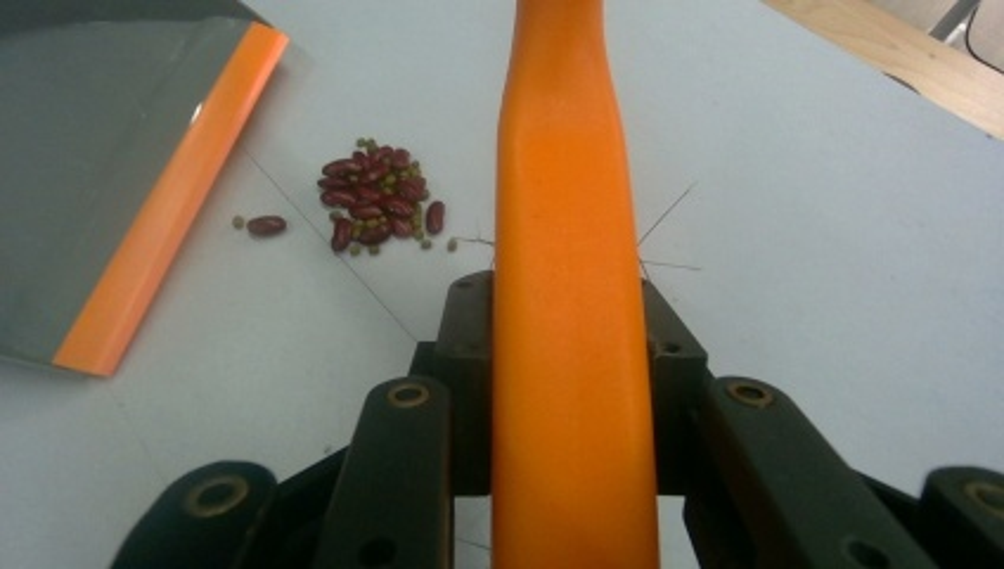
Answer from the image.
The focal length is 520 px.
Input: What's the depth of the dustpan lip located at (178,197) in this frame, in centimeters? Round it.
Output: 20 cm
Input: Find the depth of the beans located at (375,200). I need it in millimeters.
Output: 220 mm
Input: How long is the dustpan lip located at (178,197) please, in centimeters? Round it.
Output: 16 cm
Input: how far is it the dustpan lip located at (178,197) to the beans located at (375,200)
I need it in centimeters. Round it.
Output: 8 cm
